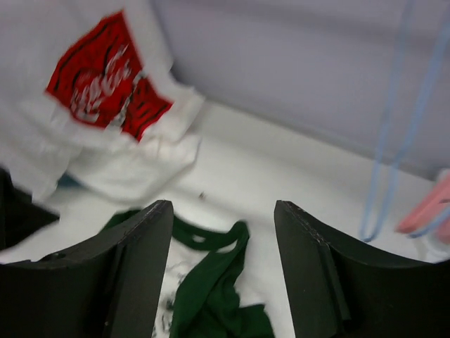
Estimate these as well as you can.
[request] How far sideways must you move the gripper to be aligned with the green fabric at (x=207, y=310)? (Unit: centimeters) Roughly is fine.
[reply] left by 2
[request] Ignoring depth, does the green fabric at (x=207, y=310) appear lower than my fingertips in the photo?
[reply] yes
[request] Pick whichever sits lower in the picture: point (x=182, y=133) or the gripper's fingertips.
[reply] the gripper's fingertips
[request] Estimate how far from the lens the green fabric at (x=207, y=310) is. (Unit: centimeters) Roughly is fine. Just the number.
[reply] 41
